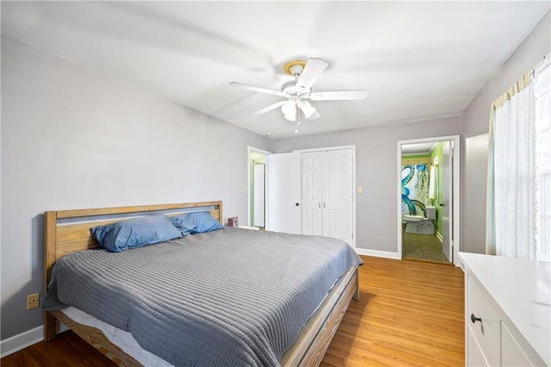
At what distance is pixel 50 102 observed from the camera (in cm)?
195

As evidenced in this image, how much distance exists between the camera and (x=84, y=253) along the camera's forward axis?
1905 mm

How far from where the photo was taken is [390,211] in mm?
4031

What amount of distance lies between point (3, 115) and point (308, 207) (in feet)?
13.9

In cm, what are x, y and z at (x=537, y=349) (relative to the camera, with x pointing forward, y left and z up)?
(56, -65, -41)

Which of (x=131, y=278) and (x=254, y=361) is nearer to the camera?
(x=254, y=361)

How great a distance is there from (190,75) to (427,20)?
2059mm

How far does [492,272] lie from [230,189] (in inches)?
136

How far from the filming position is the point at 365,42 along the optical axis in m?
1.78

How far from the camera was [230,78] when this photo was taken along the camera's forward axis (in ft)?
7.81

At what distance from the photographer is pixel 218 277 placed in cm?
146

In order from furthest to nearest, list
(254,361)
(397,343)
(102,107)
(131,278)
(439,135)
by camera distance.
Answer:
(439,135), (102,107), (397,343), (131,278), (254,361)

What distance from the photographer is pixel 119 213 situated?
237cm

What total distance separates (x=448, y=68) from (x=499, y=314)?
227 cm

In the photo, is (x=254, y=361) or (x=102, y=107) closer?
(x=254, y=361)

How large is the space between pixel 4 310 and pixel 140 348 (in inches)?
54.6

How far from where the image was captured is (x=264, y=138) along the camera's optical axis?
5043 mm

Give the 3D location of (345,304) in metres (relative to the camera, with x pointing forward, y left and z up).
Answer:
(2.10, -0.65, -1.12)

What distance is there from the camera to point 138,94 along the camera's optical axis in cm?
259

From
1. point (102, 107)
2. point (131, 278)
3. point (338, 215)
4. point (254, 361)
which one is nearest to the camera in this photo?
point (254, 361)

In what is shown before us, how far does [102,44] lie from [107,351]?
225 centimetres

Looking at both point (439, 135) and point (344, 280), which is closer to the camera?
point (344, 280)

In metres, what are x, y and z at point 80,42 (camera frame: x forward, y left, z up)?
(1.83, 1.57, 1.13)
